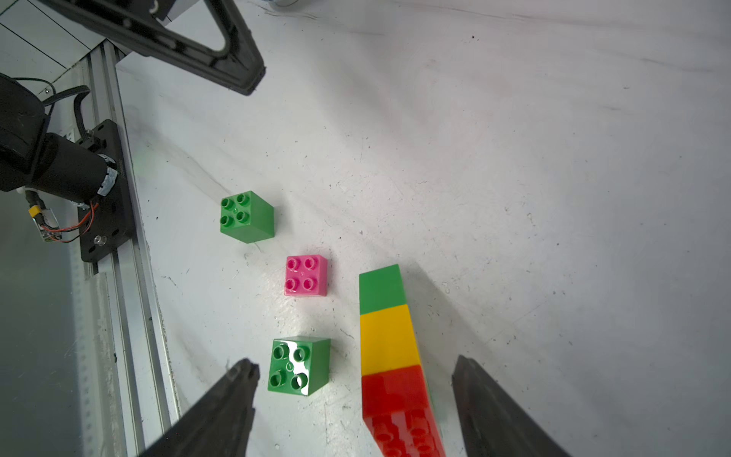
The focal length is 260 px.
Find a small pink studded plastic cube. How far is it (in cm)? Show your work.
Position in the image: (305, 281)
Opposite edges: (286, 274), (326, 275)
Size in pixels = sqrt((326 - 286)**2 + (275 - 274)**2) = 40 px
Real size ~ 3.5 cm
Depth = focal length * real size / size in pixels = 260 * 3.5 / 40 = 22.8 cm
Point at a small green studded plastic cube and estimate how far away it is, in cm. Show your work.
Position in the image: (300, 354)
Opposite edges: (270, 362), (328, 368)
Size in pixels = sqrt((328 - 270)**2 + (368 - 362)**2) = 58 px
Real size ~ 4.3 cm
Depth = focal length * real size / size in pixels = 260 * 4.3 / 58 = 19.3 cm
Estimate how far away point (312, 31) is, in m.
0.337
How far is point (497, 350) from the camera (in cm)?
18.3
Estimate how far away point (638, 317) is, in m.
0.169
